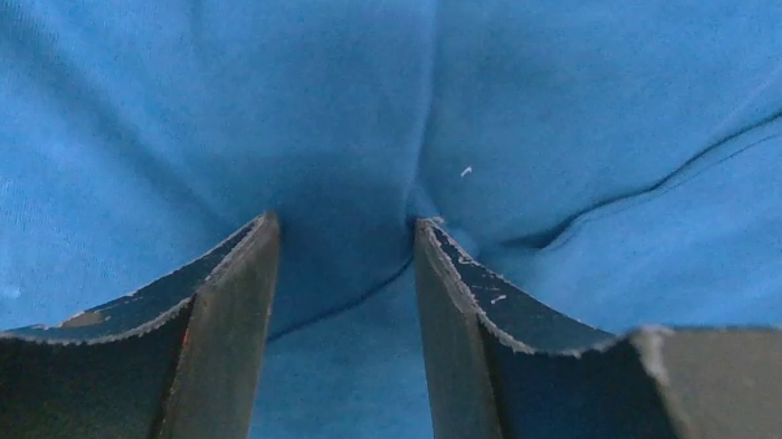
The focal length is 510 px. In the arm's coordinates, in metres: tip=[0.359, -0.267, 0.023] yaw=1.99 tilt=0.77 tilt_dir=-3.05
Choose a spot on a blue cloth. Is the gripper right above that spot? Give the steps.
Blue cloth: at (524, 48)
Where the gripper would land: (338, 222)
Offset right in the image ~ 0.062 m
Offset up in the image ~ 0.055 m
Image right, in the arm's axes = (cos(yaw), sin(yaw)) = (cos(1.99), sin(1.99)) = (-0.407, 0.913)
Image up, in the arm's axes = (-sin(yaw), cos(yaw)) = (-0.913, -0.407)
Move = offset right * image right + offset up * image up = 0.062 * (-0.407, 0.913) + 0.055 * (-0.913, -0.407) = (-0.075, 0.034) m
Goal = tip + move = (0.359, -0.267) + (-0.075, 0.034) = (0.284, -0.233) m
Distance to move = sqrt((-0.075)**2 + 0.034**2) = 0.082 m
Lined up (within 0.02 m)? 0.082 >= 0.02, so no
